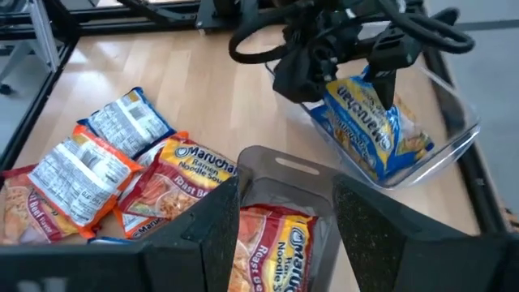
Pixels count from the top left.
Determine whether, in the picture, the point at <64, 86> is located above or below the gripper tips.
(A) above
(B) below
(A) above

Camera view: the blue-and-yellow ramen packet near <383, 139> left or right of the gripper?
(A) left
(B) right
(B) right

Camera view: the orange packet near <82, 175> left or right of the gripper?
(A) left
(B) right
(A) left

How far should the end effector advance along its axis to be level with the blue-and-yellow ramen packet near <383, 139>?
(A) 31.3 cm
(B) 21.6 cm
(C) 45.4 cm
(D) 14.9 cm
(B) 21.6 cm

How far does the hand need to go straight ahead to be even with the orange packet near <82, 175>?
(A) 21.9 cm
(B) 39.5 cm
(A) 21.9 cm

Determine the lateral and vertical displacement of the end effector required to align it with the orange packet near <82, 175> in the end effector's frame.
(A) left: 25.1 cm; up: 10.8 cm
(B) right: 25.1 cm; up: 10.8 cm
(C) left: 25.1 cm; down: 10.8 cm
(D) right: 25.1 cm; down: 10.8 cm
(C) left: 25.1 cm; down: 10.8 cm

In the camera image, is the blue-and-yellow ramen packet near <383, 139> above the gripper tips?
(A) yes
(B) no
(A) yes

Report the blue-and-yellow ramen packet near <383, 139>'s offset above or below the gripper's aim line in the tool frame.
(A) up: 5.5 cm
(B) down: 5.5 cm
(B) down: 5.5 cm

